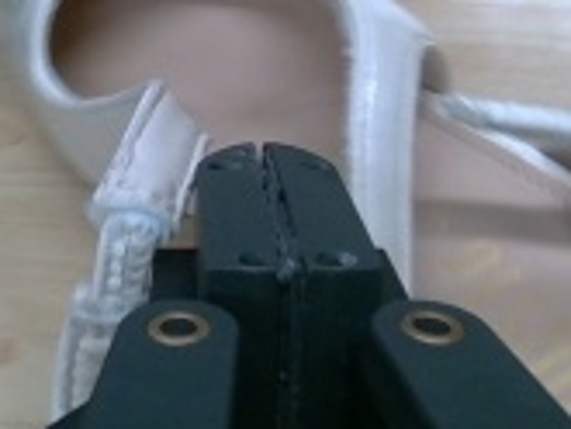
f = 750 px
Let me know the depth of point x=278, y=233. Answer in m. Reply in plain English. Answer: Point x=278, y=233 has a depth from the camera of 0.088 m.
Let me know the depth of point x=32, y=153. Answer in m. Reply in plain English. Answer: Point x=32, y=153 has a depth from the camera of 0.201 m.
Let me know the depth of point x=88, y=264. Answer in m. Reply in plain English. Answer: Point x=88, y=264 has a depth from the camera of 0.183 m.
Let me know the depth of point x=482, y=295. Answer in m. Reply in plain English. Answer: Point x=482, y=295 has a depth from the camera of 0.161 m.
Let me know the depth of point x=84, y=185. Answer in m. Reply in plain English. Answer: Point x=84, y=185 has a depth from the camera of 0.194 m.
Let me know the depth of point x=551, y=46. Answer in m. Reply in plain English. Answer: Point x=551, y=46 has a depth from the camera of 0.198 m.
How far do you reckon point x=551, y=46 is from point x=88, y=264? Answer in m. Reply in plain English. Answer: The distance from point x=551, y=46 to point x=88, y=264 is 0.129 m.
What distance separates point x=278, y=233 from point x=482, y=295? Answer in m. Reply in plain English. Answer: The distance separating point x=278, y=233 and point x=482, y=295 is roughly 0.085 m.
